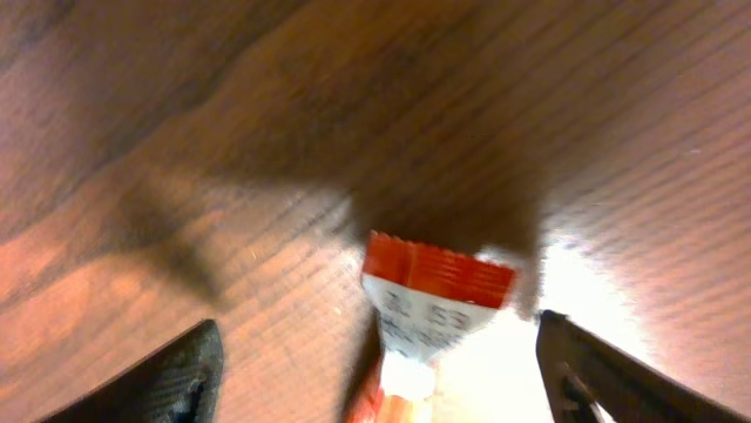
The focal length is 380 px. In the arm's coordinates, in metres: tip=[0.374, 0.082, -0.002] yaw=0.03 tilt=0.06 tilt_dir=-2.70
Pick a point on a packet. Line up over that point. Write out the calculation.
Packet: at (437, 291)
Where the gripper would land: (373, 323)
Error right in the image ≈ 0.014 m
Error up in the image ≈ 0.026 m
Image right, in the arm's axes = (cos(yaw), sin(yaw)) = (cos(0.03), sin(0.03)) = (1.000, 0.030)
Image up, in the arm's axes = (-sin(yaw), cos(yaw)) = (-0.030, 1.000)
Move = error right * image right + error up * image up = 0.014 * (1.000, 0.030) + 0.026 * (-0.030, 1.000) = (0.013, 0.026) m
Goal = tip + move = (0.374, 0.082) + (0.013, 0.026) = (0.387, 0.108) m
Length of the move = sqrt(0.013^2 + 0.026^2) = 0.029 m
Lined up before the move (within 0.02 m)? 0.029 >= 0.02, so no
